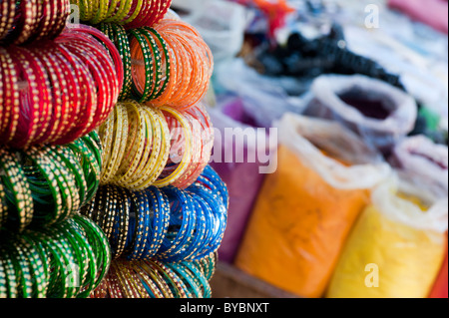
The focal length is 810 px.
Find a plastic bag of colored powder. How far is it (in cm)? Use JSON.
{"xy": [309, 205], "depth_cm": 112.7}
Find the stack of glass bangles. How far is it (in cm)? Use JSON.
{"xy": [163, 219], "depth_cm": 71.5}
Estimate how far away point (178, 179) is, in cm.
73.8
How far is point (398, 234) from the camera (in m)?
1.10
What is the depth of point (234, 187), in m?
1.14
